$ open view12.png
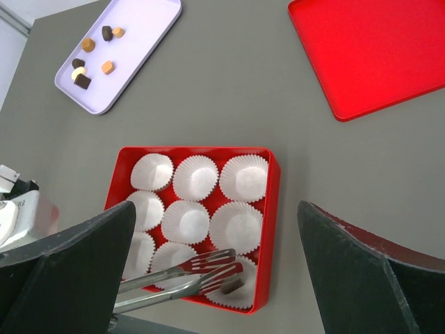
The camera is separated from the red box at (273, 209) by 363 mm.
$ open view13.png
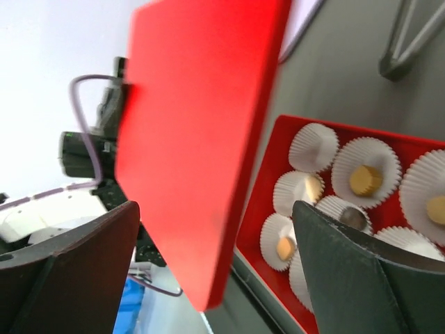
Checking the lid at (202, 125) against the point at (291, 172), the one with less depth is the lid at (202, 125).
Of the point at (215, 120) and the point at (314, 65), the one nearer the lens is the point at (215, 120).
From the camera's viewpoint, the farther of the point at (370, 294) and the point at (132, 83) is the point at (132, 83).
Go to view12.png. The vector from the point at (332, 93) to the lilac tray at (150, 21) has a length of 439 mm.
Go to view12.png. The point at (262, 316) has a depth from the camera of 347 mm.
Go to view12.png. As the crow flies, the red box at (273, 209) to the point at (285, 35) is 303 mm.
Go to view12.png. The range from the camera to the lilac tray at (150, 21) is 599 mm.
